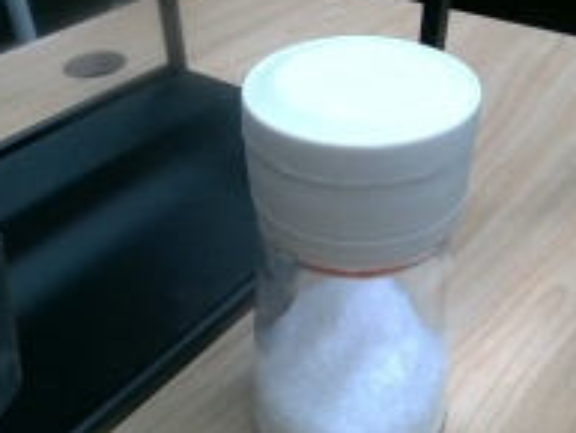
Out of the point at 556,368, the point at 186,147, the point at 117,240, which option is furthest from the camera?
the point at 186,147

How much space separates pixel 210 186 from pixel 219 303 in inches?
3.70

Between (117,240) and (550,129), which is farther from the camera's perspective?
(550,129)

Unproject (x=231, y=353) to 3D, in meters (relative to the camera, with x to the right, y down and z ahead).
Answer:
(-0.024, 0.058, 0.274)

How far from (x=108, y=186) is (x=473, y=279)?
203 millimetres

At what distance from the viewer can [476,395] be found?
0.839ft

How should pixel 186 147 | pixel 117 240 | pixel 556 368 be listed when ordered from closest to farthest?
pixel 556 368
pixel 117 240
pixel 186 147

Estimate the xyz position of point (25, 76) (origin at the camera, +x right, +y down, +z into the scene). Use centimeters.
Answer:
(-21.4, -11.5, 52.0)

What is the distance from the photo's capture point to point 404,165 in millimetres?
166

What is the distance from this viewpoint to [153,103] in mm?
447

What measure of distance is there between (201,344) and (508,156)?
0.23 m

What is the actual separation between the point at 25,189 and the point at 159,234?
94 mm

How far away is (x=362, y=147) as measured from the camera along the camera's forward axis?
162 millimetres

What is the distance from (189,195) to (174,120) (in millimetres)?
87

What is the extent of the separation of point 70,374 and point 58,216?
113 millimetres

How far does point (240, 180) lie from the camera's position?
1.227ft

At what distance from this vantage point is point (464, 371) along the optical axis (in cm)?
26.5

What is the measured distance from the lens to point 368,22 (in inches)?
22.93

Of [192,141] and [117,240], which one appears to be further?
[192,141]

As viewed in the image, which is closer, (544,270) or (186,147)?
(544,270)

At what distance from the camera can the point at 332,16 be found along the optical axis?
59.8 centimetres

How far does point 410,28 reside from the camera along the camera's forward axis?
57.1 cm

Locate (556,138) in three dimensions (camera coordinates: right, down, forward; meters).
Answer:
(0.171, -0.050, 0.419)
